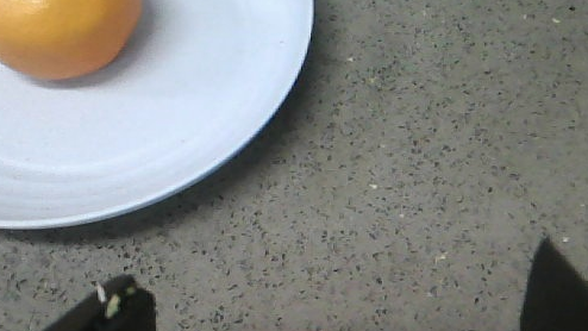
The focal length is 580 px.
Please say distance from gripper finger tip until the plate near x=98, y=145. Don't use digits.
Nineteen centimetres
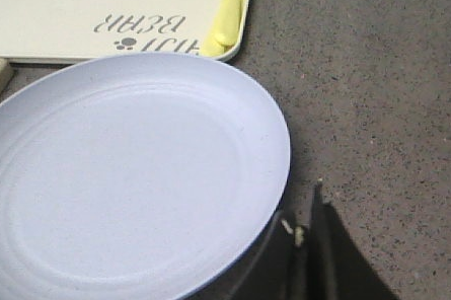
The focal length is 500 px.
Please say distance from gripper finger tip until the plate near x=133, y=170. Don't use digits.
Twenty-eight centimetres
